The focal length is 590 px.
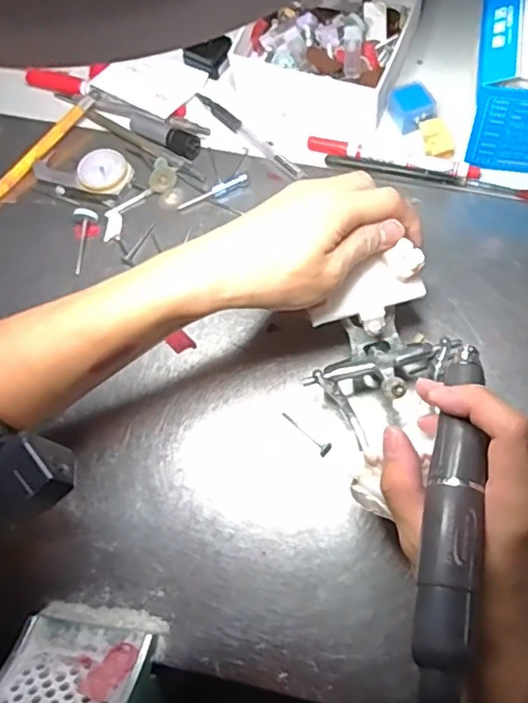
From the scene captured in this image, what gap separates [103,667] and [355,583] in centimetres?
14.9

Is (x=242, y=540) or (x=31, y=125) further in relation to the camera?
(x=31, y=125)

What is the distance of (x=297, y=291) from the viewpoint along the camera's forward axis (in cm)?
31.9

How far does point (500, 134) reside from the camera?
414 mm

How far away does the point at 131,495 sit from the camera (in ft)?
1.274

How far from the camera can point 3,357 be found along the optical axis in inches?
11.91

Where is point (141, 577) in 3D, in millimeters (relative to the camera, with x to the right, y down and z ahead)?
(-74, 139, 371)

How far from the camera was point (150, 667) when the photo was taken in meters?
0.347

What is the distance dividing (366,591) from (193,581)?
0.346 feet

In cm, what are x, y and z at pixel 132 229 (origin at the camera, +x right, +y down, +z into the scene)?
(-9.9, -9.4, 47.5)

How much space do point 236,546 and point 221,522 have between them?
0.018 meters

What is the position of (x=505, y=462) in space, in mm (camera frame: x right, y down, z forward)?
(104, 48, 243)

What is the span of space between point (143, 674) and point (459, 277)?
12.72 inches

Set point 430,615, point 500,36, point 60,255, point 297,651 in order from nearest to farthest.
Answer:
point 430,615 → point 297,651 → point 500,36 → point 60,255

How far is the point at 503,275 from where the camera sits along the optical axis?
414 millimetres

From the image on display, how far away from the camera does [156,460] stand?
394mm

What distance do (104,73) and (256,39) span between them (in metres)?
0.130

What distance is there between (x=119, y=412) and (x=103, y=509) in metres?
0.064

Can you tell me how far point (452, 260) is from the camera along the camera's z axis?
16.55 inches

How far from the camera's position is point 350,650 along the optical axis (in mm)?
336

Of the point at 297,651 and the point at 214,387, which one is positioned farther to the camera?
the point at 214,387

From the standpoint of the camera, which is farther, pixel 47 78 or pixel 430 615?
pixel 47 78

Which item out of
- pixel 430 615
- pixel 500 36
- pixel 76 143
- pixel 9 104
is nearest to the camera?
pixel 430 615
